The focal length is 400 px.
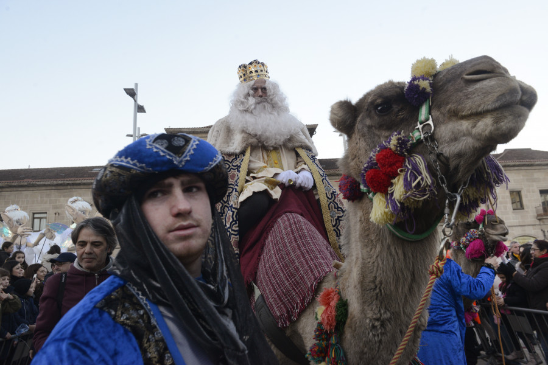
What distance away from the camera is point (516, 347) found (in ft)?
21.1

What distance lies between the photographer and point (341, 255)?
355 cm

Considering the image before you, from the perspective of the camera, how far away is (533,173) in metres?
31.8

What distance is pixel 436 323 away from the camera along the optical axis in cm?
426

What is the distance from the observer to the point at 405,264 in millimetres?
2291

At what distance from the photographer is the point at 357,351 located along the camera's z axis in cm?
232

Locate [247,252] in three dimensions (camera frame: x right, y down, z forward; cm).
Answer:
(-23, 60, 344)

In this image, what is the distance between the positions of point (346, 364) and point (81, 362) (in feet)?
5.49

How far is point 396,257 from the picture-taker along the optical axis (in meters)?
2.29

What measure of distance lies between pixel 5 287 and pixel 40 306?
8.38 ft

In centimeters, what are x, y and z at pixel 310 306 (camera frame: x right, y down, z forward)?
(26, 86, 277)

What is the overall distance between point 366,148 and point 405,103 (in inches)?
14.1

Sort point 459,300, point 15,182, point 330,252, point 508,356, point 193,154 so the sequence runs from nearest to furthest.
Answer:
point 193,154 < point 330,252 < point 459,300 < point 508,356 < point 15,182

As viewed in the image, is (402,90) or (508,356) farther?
(508,356)

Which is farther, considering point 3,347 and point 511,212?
point 511,212

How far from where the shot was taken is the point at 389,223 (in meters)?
2.26

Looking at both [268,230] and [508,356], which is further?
[508,356]

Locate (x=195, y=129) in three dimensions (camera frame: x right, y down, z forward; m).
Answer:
(-4.91, -3.32, 24.84)

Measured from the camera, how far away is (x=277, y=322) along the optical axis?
9.43 ft

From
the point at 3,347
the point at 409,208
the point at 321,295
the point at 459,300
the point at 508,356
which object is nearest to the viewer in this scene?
the point at 409,208

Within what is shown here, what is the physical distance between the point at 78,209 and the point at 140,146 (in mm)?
15852

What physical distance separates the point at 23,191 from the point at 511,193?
38143 mm

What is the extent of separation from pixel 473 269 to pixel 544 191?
108ft
